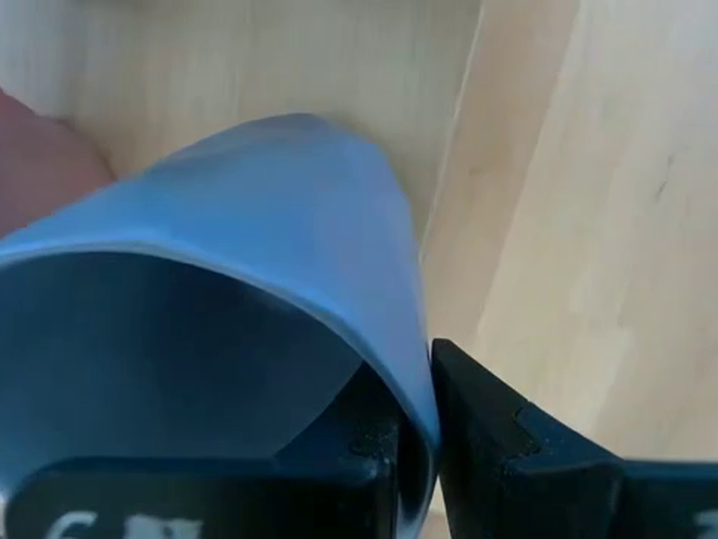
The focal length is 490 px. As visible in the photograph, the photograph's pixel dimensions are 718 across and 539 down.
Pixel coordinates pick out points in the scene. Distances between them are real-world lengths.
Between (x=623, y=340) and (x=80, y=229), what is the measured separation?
12.61 inches

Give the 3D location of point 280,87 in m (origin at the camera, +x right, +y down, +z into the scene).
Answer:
(-0.027, -0.062, 0.166)

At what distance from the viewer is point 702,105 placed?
26.1cm

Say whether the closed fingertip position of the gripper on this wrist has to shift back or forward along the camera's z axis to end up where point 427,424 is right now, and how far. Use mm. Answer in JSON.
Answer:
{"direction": "back", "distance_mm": 34}

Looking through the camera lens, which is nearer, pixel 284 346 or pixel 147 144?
pixel 284 346

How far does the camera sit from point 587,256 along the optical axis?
29.8 cm

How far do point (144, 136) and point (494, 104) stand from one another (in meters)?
0.198

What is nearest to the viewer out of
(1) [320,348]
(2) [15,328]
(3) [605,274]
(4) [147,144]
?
(2) [15,328]

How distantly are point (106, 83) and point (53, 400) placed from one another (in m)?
0.125

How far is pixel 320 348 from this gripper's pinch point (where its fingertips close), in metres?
0.042

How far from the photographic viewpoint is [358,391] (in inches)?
3.09

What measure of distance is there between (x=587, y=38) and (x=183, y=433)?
280mm

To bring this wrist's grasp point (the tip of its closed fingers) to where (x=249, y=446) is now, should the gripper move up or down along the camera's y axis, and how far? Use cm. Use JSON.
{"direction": "down", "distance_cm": 2.6}

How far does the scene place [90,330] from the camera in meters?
0.116

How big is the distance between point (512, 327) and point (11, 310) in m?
0.286

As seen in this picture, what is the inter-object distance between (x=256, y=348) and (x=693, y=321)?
28.0 cm

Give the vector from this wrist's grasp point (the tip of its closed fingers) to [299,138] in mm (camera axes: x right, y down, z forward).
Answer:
(-28, -56, 24)

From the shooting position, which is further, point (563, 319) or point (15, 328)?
point (563, 319)

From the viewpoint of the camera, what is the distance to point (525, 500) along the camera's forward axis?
5.2cm

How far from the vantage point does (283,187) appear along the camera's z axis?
0.325 feet

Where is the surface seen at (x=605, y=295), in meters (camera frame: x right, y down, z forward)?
(0.156, 0.017, 0.302)

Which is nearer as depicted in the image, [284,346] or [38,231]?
[38,231]

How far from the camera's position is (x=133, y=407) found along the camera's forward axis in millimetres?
121

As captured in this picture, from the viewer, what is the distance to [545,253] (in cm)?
30.4

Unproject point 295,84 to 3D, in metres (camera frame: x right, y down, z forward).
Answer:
(-0.021, -0.062, 0.164)

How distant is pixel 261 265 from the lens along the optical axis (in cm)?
7.3

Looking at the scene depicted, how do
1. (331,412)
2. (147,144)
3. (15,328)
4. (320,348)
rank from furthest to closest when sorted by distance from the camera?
(147,144) > (320,348) > (15,328) > (331,412)
